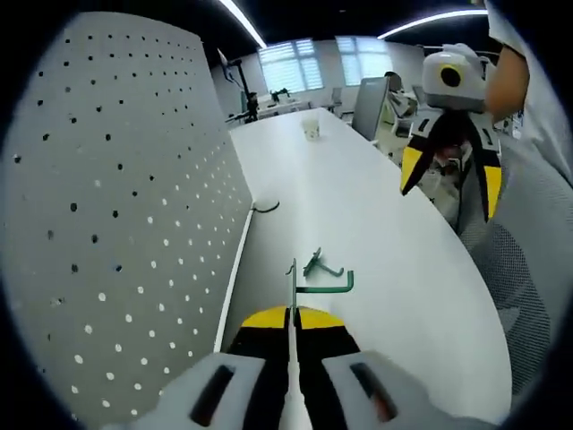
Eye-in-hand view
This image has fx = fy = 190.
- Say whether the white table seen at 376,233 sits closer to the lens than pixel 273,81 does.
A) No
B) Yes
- B) Yes
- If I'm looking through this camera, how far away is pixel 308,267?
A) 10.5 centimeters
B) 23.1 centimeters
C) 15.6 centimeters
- B) 23.1 centimeters
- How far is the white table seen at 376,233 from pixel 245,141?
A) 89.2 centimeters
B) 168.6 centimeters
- A) 89.2 centimeters
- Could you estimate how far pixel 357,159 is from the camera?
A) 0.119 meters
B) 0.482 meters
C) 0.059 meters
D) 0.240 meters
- B) 0.482 meters
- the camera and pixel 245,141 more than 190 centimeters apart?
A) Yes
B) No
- B) No
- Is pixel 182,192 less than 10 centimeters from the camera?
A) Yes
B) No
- B) No
